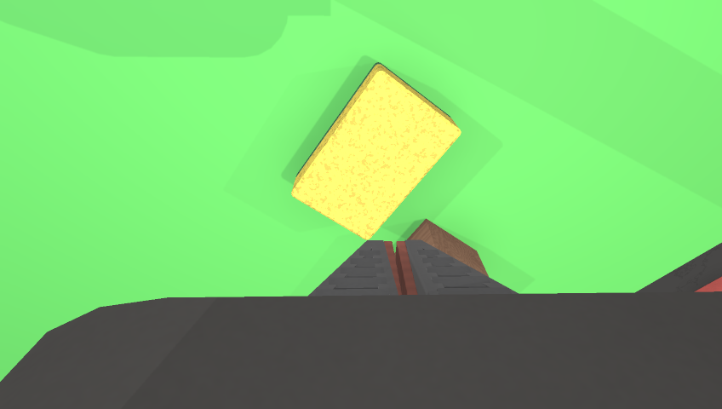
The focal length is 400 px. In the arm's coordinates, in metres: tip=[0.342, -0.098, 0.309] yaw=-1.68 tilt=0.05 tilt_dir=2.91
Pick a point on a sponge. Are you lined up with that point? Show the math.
Sponge: pixel (374, 153)
Spot straight below the gripper: (365, 74)
Gap right in the picture ≈ 0.005 m
Gap up in the picture ≈ -0.046 m
Picture right, in the arm's axes = (cos(yaw), sin(yaw)) = (cos(-1.68), sin(-1.68)) = (-0.109, -0.994)
Picture up, in the arm's axes = (-sin(yaw), cos(yaw)) = (0.994, -0.109)
Move = gap right * picture right + gap up * picture up = 0.005 * (-0.109, -0.994) + (-0.046) * (0.994, -0.109) = (-0.046, 0.000) m
Goal = tip + move = (0.342, -0.098) + (-0.046, 0.000) = (0.296, -0.098) m
Length of the move = sqrt((-0.046)^2 + 0.000^2) = 0.046 m
Lined up (within 0.02 m)? 0.046 >= 0.02, so no
